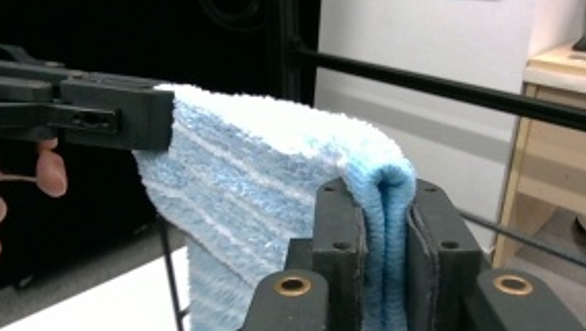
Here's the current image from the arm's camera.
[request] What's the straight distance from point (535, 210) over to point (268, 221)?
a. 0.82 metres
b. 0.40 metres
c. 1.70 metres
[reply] c
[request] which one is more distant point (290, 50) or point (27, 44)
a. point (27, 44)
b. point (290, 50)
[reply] b
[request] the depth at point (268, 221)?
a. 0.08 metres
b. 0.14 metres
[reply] b
